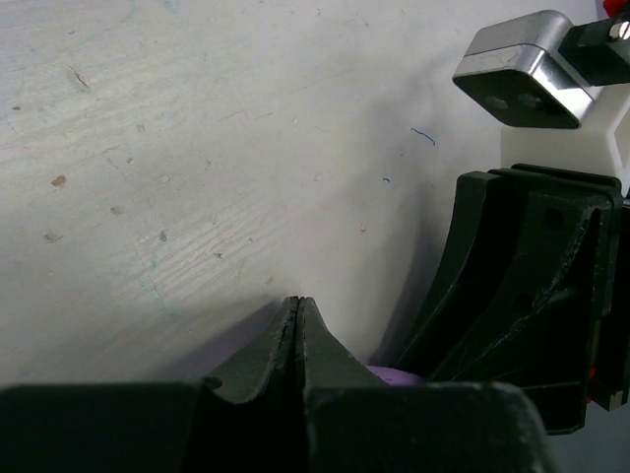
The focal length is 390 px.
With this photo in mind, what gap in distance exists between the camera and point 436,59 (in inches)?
9.02

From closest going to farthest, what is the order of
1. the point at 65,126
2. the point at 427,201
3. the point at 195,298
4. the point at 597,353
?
the point at 65,126 < the point at 195,298 < the point at 597,353 < the point at 427,201

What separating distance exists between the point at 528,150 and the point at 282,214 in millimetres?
113

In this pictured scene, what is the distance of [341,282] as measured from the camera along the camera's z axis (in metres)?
0.174

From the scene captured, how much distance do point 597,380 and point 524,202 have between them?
0.265ft

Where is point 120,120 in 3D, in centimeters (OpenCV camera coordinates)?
(-6.0, -3.6, 11.4)

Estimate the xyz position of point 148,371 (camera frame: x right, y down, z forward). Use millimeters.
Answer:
(-54, 41, 119)

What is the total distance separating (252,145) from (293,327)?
72mm

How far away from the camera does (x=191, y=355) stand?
0.419 ft

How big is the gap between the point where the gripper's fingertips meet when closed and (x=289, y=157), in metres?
0.059

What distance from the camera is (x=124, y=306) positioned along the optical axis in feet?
0.375

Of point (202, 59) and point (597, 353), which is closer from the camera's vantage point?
point (202, 59)

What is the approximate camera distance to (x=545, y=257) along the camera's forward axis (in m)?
0.135

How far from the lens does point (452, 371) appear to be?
15.2cm

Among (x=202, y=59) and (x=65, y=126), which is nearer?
(x=65, y=126)

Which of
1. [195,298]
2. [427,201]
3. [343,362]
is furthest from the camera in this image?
[427,201]

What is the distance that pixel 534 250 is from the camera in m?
0.139

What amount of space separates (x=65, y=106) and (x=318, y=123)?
0.308 ft

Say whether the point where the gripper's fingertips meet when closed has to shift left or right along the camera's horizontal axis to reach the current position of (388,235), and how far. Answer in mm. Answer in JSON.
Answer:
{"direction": "right", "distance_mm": 42}

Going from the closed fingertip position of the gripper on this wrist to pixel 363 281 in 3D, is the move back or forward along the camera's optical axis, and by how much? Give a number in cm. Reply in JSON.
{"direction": "forward", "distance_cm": 3.6}

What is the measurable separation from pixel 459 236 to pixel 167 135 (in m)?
0.129

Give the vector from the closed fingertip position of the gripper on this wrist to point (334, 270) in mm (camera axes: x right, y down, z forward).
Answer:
(14, -11, 23)

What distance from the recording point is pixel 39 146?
10.1cm

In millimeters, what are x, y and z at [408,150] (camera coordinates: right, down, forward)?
(47, -49, 209)

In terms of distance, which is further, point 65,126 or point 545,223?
point 545,223

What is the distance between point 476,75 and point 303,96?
0.069 metres

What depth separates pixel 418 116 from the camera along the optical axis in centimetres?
21.7
